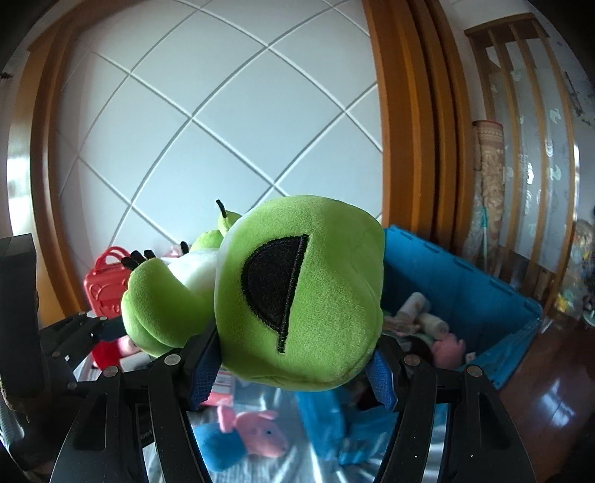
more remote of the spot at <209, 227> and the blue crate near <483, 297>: The spot at <209, 227>
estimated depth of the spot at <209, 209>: 83.1 centimeters
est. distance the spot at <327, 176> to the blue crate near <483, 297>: 70.0 centimeters
